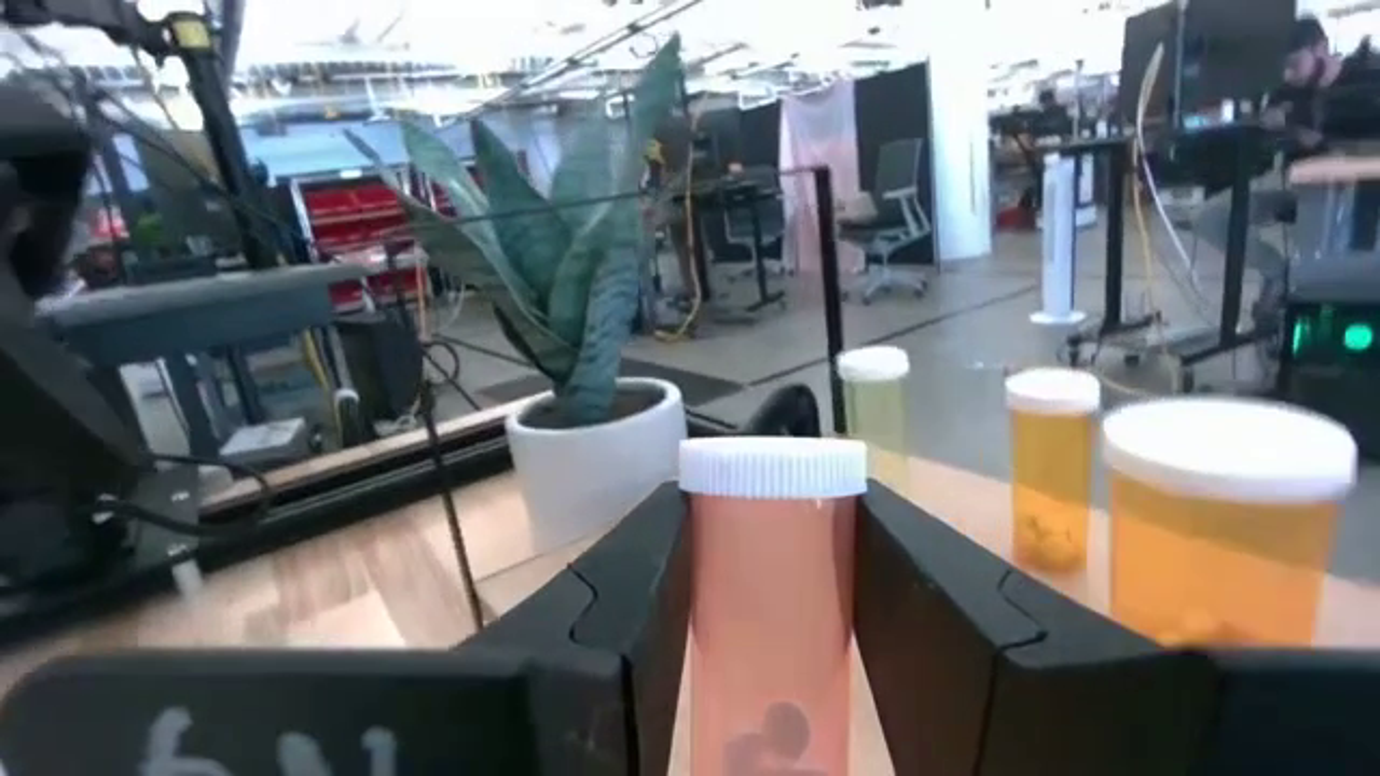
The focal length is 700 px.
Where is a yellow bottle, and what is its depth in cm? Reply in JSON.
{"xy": [876, 410], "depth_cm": 27.4}
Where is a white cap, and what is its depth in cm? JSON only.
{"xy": [770, 466], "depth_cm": 9.5}
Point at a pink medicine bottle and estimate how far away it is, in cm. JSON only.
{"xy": [770, 626], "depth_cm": 9.4}
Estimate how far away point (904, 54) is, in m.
4.948
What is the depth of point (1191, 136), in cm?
262.1
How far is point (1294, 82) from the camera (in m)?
2.467
